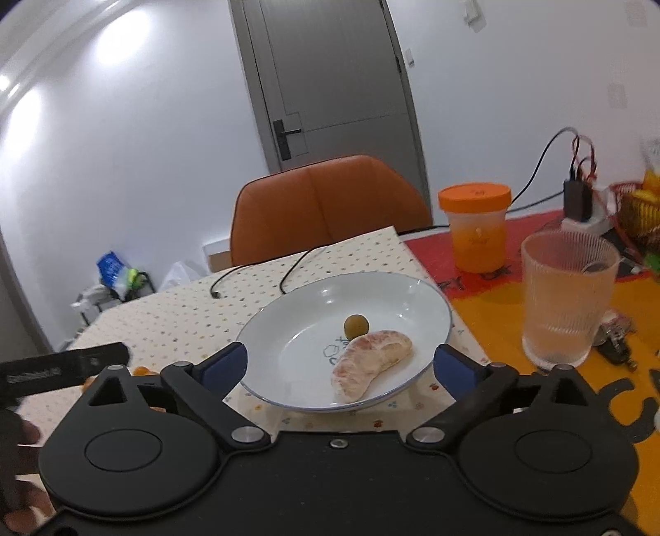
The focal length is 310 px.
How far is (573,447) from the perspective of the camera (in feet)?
0.137

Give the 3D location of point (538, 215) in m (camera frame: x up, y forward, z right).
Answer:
(0.118, 0.524, 0.406)

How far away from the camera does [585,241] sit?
203 millimetres

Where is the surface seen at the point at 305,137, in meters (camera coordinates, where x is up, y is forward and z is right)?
(0.741, 1.571, -0.183)

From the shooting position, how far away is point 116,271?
1.601 meters

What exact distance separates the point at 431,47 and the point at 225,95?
111.7 cm

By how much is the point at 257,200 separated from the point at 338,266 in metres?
0.296

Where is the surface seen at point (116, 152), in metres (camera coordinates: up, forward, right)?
(0.759, 1.456, -1.406)

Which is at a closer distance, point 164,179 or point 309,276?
point 309,276

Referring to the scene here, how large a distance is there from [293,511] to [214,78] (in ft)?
6.232

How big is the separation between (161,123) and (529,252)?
1.924 m

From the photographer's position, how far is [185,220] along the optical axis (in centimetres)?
168.3

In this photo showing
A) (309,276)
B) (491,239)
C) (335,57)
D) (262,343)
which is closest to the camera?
(262,343)

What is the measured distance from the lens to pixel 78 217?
156.2cm

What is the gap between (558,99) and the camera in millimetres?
535

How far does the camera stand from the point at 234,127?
4.985 feet

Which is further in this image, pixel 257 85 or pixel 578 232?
pixel 257 85

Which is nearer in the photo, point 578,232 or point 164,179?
point 578,232

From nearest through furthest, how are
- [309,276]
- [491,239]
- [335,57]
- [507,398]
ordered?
[507,398] < [491,239] < [309,276] < [335,57]

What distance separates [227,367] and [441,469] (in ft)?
0.298

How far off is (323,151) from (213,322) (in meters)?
1.410

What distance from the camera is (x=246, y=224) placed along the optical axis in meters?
0.643

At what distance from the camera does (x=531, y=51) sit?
53.5 cm
